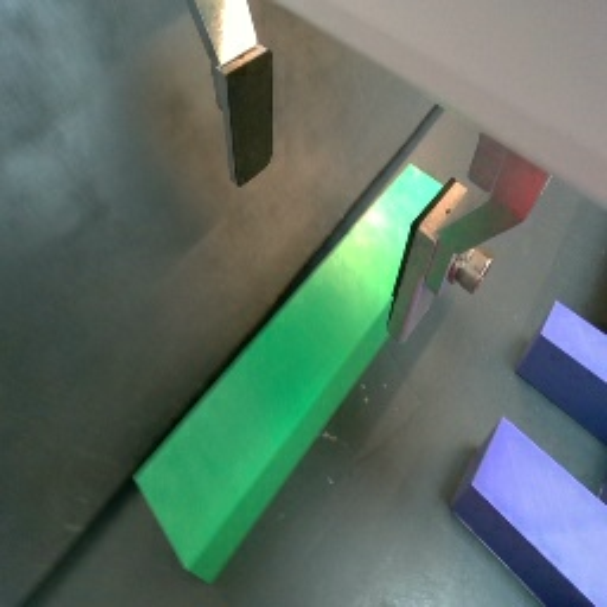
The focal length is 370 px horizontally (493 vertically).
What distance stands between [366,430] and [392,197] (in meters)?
0.101

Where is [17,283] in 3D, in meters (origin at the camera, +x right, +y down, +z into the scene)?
(-0.121, -0.007, 0.160)

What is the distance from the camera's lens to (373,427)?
7.71 inches

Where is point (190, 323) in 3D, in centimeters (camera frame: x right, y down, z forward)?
(-5.6, 0.7, 19.7)

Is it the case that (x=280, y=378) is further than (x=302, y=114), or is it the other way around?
(x=302, y=114)

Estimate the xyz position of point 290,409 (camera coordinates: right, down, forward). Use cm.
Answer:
(-0.3, 3.4, 16.3)

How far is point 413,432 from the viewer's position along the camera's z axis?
19.4cm

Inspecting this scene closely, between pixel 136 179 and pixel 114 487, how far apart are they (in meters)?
0.114

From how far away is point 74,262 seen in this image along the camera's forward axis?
0.562 feet

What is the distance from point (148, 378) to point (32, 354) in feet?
0.163

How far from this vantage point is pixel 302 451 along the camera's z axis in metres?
0.186

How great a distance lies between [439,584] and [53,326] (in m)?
0.194

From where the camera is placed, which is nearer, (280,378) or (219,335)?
(280,378)

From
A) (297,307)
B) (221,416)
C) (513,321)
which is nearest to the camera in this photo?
(221,416)

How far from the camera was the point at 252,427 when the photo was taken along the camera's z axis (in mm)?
160

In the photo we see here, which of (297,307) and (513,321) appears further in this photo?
(513,321)

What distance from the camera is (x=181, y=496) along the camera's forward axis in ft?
0.485

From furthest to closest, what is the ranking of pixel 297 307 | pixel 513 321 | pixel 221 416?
pixel 513 321 > pixel 297 307 > pixel 221 416

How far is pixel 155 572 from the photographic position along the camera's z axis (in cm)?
16.9

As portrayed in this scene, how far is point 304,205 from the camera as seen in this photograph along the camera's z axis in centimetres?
23.6

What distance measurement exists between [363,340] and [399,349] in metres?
0.043

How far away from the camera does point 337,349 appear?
0.175 meters

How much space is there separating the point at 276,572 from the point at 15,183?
0.569 feet
